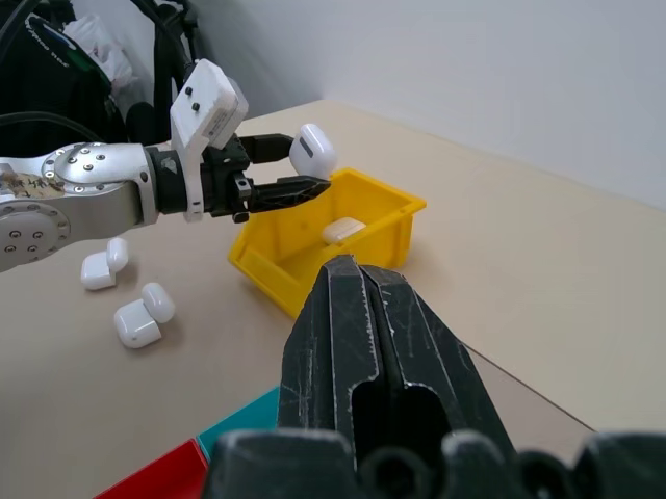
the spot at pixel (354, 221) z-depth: 462 millimetres.
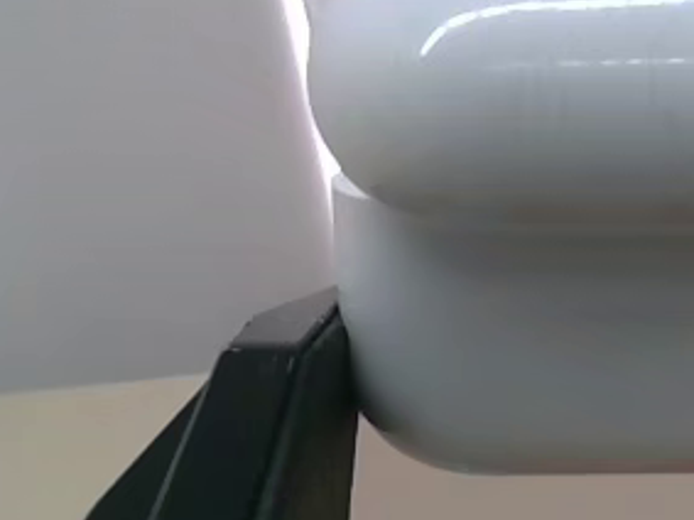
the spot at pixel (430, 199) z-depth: 73 millimetres.
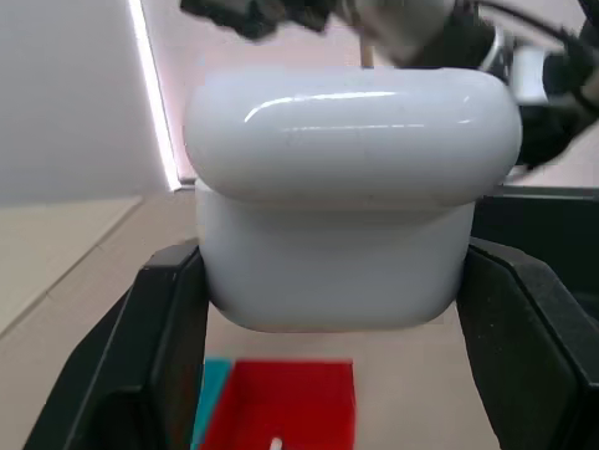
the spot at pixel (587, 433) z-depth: 61 millimetres.
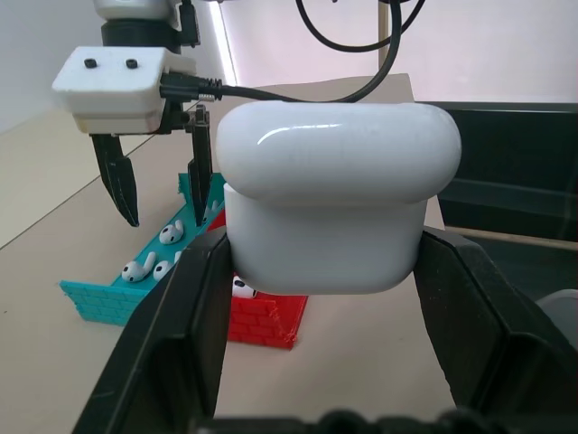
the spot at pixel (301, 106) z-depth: 69 millimetres.
